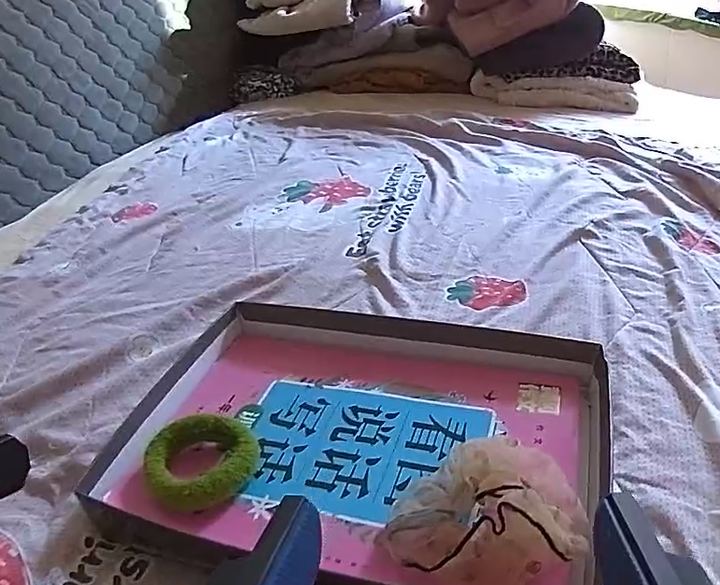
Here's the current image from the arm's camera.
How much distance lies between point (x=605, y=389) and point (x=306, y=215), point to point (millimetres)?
425 mm
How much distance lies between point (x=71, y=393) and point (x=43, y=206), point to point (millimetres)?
561 mm
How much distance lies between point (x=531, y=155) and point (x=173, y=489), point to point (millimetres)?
695 mm
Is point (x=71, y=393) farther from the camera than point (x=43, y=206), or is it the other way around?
point (x=43, y=206)
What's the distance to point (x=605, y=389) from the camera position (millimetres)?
348 mm
